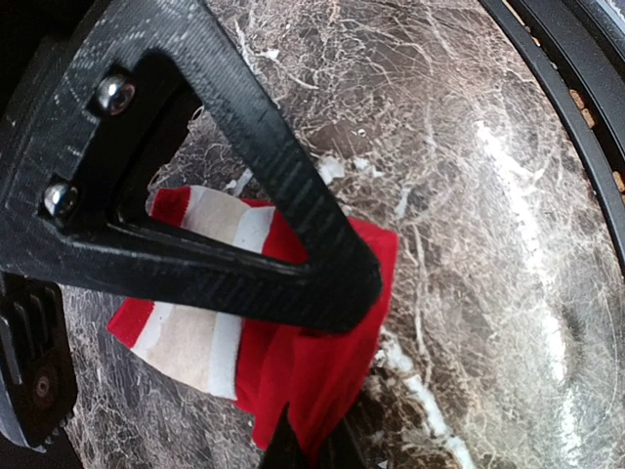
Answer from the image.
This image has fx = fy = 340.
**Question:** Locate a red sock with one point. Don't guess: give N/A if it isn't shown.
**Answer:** (322, 362)

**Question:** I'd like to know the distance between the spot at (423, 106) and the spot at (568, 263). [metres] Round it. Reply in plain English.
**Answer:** Around 0.08 m.

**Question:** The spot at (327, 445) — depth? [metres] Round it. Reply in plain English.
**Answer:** 0.07 m or so.

